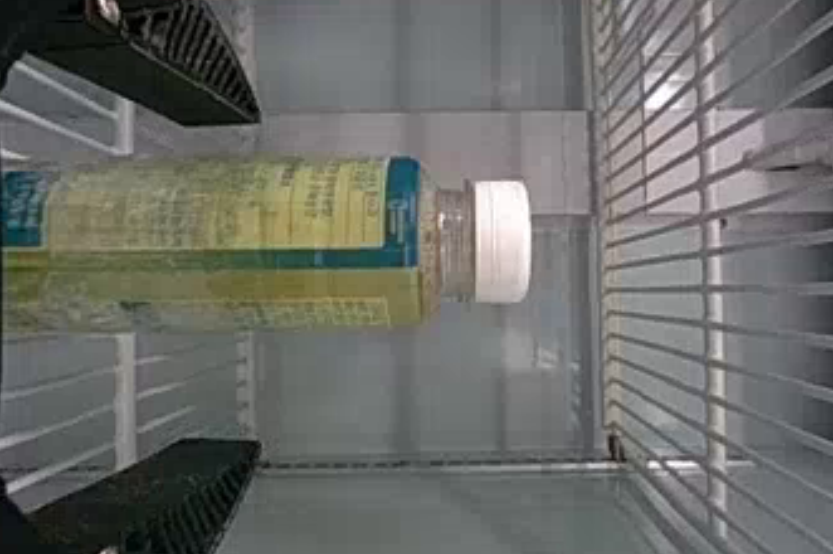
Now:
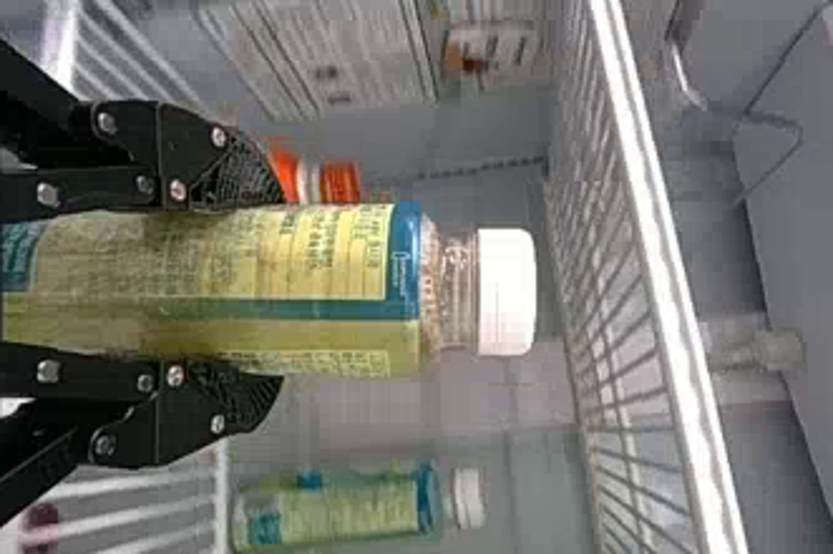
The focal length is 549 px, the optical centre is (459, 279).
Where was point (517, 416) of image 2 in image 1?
hidden
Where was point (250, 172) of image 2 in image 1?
moved
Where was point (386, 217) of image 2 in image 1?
moved
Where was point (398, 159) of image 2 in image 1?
out of view
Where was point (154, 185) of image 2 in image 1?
moved
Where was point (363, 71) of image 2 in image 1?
out of view
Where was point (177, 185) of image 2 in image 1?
moved
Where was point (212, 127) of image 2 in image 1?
moved
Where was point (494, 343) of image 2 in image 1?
moved
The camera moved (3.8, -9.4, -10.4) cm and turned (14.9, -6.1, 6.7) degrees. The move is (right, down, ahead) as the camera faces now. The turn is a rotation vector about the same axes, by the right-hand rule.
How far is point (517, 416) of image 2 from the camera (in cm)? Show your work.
Same point in image 1: hidden, so can't triangulate
Estimated depth ≈ 53.3 cm
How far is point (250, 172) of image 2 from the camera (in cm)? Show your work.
Same point in image 1: it moved, so can't triangulate
Estimated depth ≈ 16.8 cm
